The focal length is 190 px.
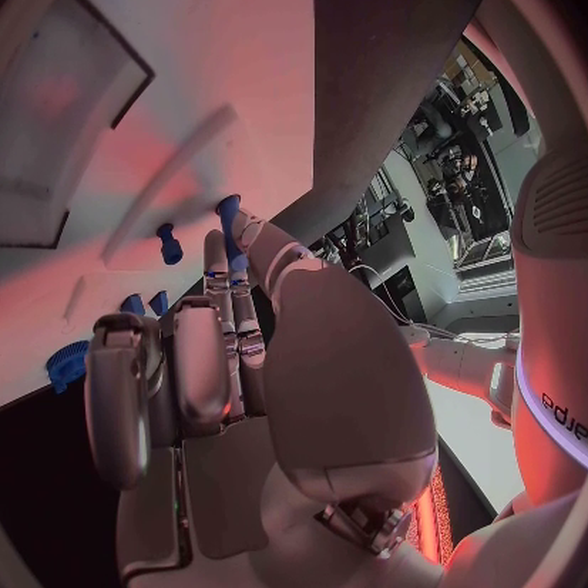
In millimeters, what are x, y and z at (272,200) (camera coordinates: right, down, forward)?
(-22, -80, 193)

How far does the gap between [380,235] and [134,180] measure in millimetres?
1630

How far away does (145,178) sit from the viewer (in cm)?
7.0

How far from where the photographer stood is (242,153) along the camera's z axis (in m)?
0.11

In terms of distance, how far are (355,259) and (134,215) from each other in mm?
804

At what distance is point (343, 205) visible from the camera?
0.44 meters

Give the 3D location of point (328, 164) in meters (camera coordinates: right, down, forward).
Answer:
(0.041, -0.121, 0.205)

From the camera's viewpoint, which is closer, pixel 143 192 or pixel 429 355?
pixel 143 192

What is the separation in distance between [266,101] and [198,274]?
184 mm

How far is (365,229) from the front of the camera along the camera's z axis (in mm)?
1460

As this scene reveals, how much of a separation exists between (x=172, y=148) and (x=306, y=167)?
0.14 m

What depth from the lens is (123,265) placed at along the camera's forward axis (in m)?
0.10

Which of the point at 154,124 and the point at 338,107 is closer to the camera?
the point at 154,124

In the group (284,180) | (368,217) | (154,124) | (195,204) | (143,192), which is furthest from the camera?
(368,217)

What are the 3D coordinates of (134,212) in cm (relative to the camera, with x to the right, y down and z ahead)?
(-8.6, -3.7, 7.9)

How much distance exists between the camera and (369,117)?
0.511ft

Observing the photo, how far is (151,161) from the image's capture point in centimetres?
6.6

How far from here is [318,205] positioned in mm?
323

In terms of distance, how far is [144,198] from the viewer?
0.254 ft

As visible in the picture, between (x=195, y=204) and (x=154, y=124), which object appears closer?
(x=154, y=124)

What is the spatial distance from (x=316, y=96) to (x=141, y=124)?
0.10 meters

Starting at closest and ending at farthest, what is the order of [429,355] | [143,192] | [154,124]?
[154,124]
[143,192]
[429,355]

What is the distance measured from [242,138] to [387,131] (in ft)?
0.69
